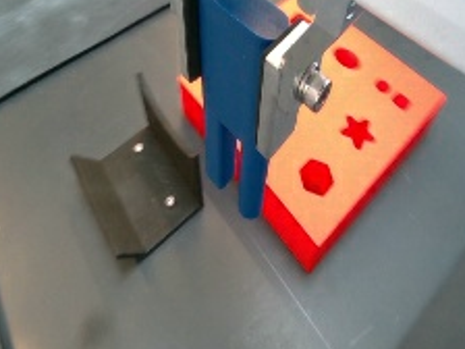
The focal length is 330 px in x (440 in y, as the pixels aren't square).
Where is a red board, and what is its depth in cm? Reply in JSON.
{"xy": [335, 158], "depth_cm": 34.3}
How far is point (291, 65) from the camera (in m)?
0.107
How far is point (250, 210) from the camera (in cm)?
18.6
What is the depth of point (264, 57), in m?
0.113
